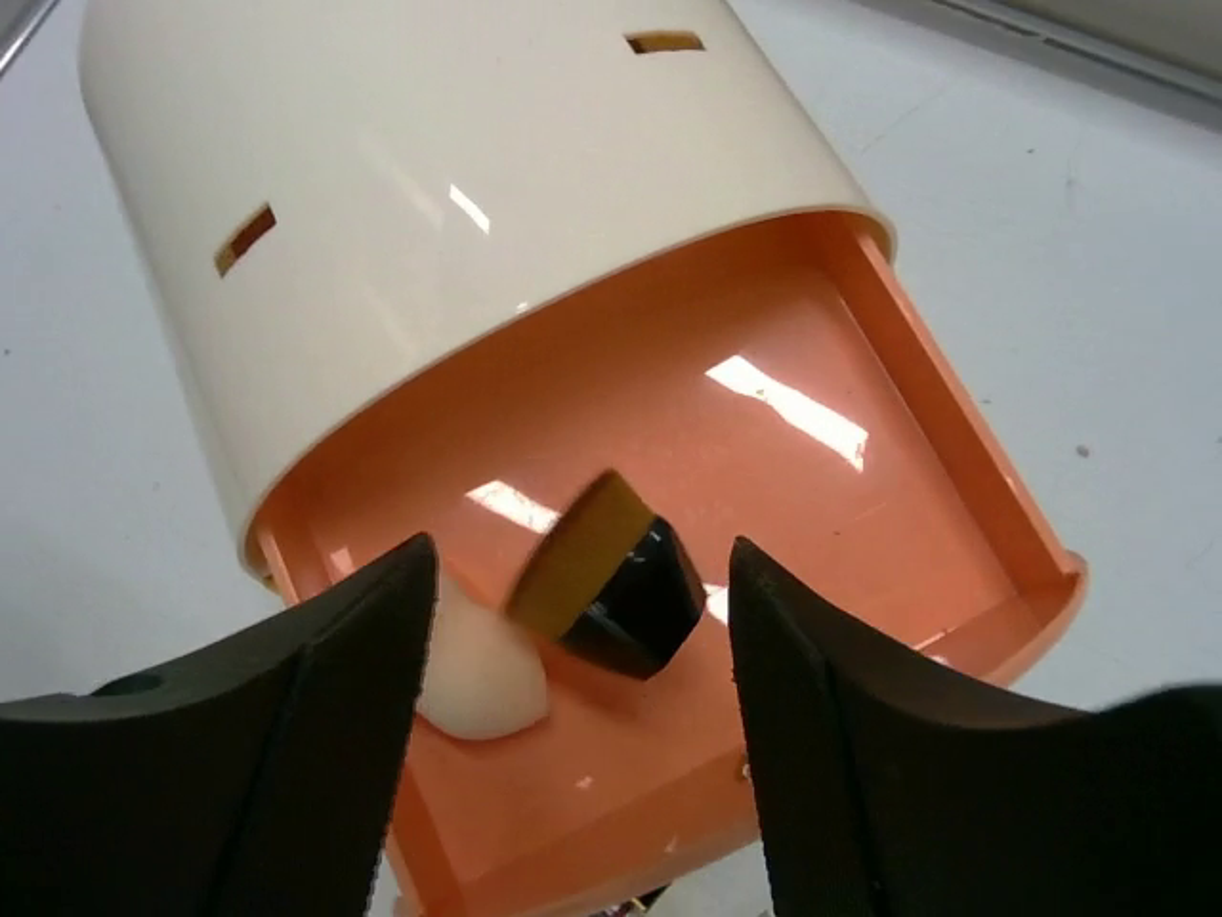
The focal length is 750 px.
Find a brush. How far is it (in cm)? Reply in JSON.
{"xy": [608, 587], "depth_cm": 17.5}
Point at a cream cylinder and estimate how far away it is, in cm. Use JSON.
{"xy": [358, 182], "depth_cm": 17.0}
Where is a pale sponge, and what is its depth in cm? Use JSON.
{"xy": [485, 682], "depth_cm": 19.4}
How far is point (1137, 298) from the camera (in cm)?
41.2
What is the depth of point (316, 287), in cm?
16.9
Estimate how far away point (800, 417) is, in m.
0.224
